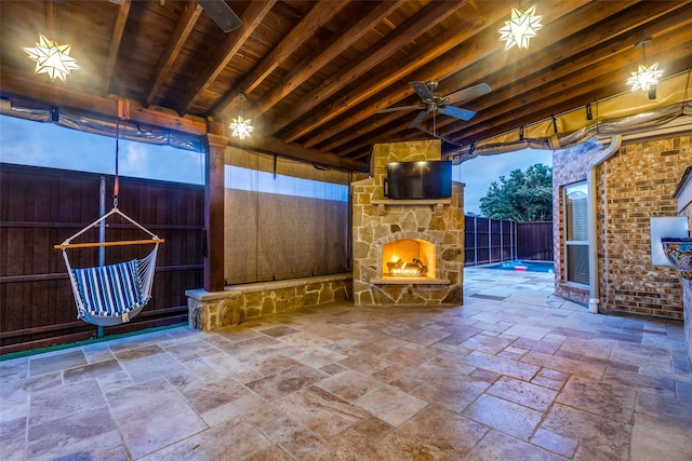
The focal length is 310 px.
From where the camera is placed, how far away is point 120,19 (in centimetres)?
220

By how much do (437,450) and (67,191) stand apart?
4466 millimetres

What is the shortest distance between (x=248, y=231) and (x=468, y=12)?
3748mm

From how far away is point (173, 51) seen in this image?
8.47 ft

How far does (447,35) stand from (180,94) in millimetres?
2952

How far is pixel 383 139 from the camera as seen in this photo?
5242mm

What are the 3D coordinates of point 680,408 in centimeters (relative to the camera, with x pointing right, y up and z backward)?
(215, -114, -196)

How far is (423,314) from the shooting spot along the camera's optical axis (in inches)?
174

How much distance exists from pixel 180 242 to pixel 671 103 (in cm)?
656

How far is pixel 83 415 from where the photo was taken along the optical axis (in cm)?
198

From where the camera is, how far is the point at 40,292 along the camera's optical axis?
3379 mm

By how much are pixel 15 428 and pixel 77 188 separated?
2700 millimetres

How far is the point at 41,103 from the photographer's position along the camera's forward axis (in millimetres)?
3084

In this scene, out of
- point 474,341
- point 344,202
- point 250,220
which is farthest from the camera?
point 344,202

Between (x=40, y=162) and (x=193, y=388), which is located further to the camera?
(x=40, y=162)

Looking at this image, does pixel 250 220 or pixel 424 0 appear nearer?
pixel 424 0

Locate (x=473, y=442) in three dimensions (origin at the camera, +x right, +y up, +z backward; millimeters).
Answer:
(693, -1156, -1671)

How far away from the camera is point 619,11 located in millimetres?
2439

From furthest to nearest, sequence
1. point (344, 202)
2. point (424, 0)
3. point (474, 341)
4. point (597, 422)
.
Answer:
point (344, 202) → point (474, 341) → point (424, 0) → point (597, 422)

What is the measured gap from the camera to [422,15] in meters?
2.41

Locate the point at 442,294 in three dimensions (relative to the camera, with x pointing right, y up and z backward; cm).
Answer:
(159, -105, -502)

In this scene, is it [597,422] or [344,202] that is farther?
[344,202]

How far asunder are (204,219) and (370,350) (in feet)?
9.20
